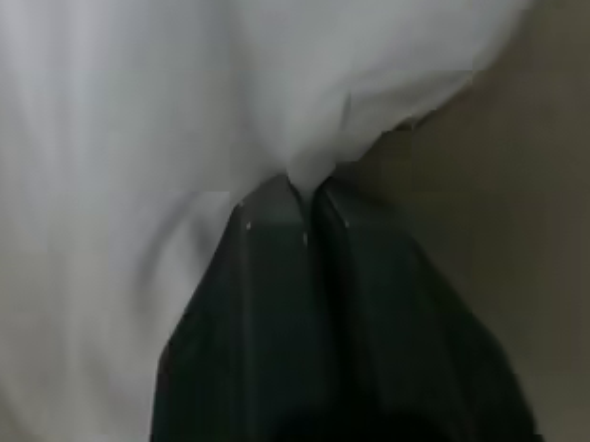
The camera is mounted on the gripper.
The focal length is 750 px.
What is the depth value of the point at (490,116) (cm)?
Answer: 8 cm
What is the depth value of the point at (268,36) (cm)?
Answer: 9 cm
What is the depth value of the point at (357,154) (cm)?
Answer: 9 cm
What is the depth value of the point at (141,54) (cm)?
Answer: 9 cm
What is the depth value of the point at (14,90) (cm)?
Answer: 9 cm
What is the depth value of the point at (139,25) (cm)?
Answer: 9 cm
